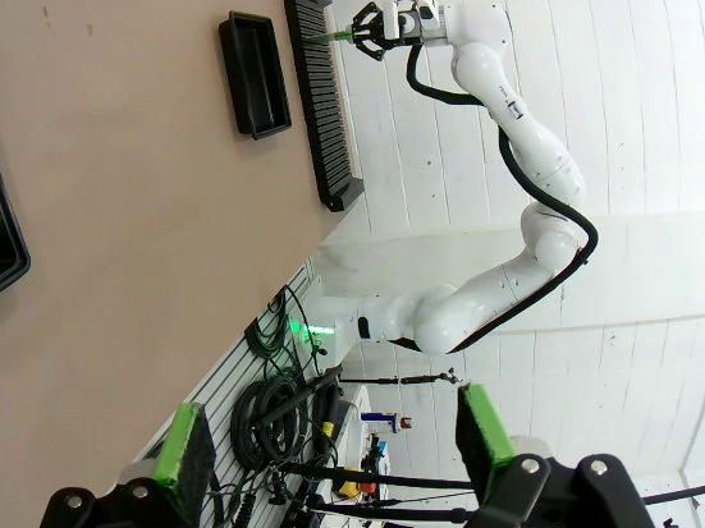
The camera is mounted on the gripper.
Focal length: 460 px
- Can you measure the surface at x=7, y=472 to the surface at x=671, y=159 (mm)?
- It comes to 2365 millimetres.
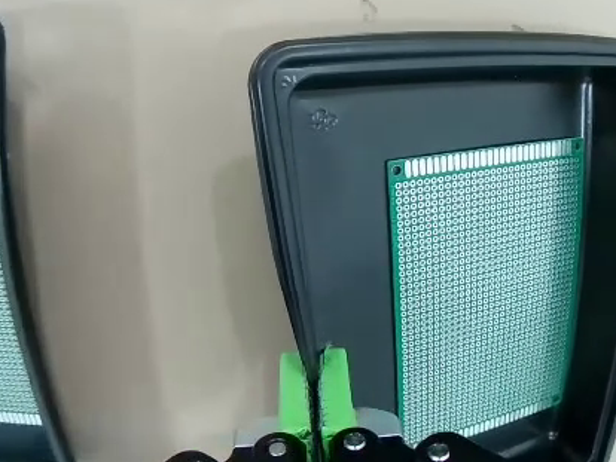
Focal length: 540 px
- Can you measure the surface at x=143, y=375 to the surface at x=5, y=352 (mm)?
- It comes to 54 millimetres.
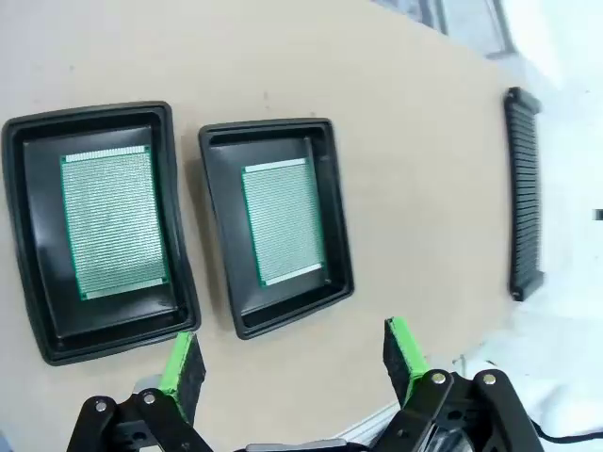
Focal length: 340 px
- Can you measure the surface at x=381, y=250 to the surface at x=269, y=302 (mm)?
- It comes to 166 millimetres.
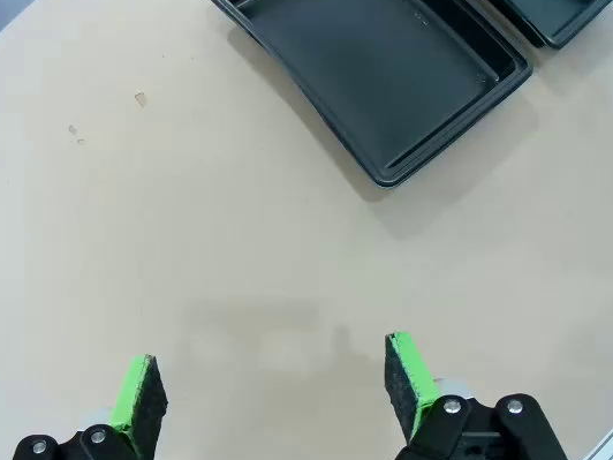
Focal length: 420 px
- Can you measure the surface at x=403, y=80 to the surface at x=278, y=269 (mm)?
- It comes to 151 millimetres.
